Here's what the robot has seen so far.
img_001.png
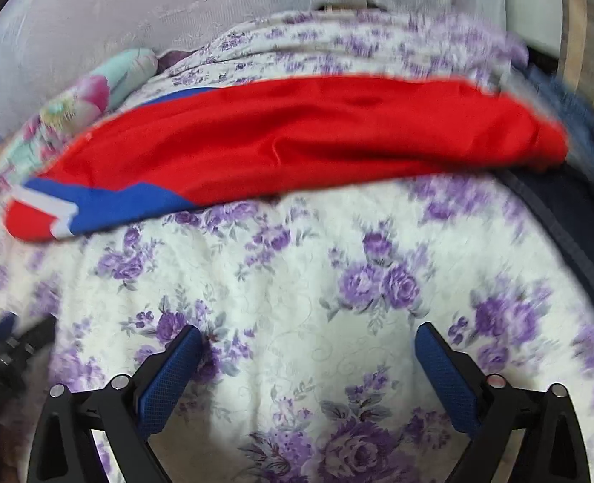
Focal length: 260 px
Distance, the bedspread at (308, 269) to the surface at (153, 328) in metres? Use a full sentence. The real-world distance between the bedspread at (308, 269) and the surface at (153, 328) is approximately 0.080 meters.
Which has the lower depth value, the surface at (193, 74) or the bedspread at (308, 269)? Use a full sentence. Of the two, the surface at (193, 74) and the bedspread at (308, 269), the one nearest the camera is the bedspread at (308, 269).
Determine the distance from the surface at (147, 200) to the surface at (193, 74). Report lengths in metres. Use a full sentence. Between the surface at (147, 200) and the surface at (193, 74), the distance is 0.484 meters.
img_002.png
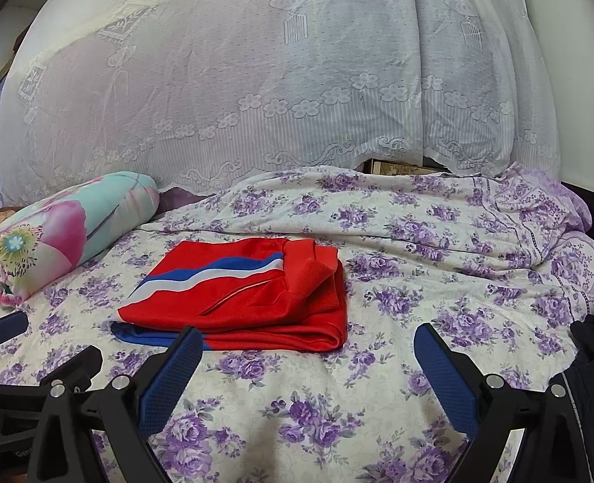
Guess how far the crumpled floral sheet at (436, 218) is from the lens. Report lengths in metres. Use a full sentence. The image puts the crumpled floral sheet at (436, 218) at a depth of 0.370 meters.
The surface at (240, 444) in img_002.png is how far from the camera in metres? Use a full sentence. Judging by eye, the surface at (240, 444) in img_002.png is 0.122 meters from the camera.
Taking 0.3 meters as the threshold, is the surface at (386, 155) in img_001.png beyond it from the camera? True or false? false
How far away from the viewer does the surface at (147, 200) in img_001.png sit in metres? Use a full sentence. The surface at (147, 200) in img_001.png is at a depth of 0.158 meters.
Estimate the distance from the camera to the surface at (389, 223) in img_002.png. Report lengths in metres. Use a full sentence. The distance between the lens and the surface at (389, 223) in img_002.png is 0.355 meters.
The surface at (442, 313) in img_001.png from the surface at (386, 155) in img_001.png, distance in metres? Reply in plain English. Straight-line distance, the surface at (442, 313) in img_001.png to the surface at (386, 155) in img_001.png: 0.108 meters.
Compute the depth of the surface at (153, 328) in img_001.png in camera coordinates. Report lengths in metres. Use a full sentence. Relative to the camera, the surface at (153, 328) in img_001.png sits at a depth of 0.102 meters.
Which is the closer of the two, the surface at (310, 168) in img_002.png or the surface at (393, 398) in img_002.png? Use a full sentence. Out of the surface at (310, 168) in img_002.png and the surface at (393, 398) in img_002.png, closest to the camera is the surface at (393, 398) in img_002.png.
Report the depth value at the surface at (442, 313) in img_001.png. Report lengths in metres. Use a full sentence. The depth at the surface at (442, 313) in img_001.png is 0.103 meters.
